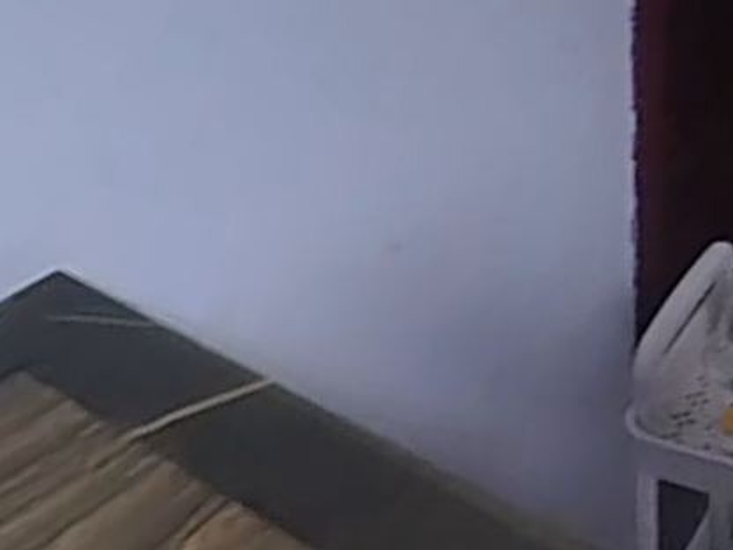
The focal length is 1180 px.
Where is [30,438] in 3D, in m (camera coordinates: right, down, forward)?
(-0.162, 0.080, 0.602)

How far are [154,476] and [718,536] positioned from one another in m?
0.764

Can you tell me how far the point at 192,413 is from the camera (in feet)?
1.975

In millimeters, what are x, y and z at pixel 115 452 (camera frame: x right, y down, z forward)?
(-119, 85, 585)

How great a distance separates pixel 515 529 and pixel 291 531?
0.321 feet

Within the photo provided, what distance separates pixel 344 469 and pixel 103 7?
65.9cm

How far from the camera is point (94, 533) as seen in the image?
21.26 inches

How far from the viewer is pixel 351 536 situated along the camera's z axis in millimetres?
517

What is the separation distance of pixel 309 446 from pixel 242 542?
68 mm

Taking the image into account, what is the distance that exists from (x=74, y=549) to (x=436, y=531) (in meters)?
0.157

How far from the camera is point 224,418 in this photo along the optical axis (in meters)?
0.595

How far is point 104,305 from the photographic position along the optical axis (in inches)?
27.28

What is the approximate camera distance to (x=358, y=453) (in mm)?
563

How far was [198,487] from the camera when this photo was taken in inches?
21.90

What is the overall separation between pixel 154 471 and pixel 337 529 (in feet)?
0.329

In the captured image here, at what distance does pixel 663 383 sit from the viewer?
3.163 ft

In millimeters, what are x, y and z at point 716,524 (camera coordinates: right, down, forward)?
(352, 252, 1162)

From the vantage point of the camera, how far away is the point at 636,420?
2.906ft

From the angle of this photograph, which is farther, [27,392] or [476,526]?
[27,392]
